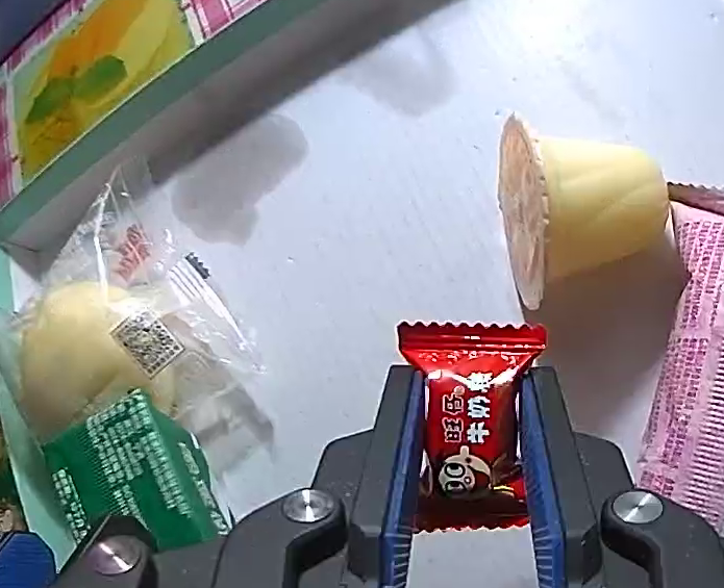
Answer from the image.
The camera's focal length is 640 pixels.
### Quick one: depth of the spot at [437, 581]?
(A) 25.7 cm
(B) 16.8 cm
(B)

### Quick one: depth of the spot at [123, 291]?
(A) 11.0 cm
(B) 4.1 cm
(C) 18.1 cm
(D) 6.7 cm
(C)

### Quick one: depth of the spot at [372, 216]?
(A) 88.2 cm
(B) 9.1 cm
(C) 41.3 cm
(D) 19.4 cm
(D)

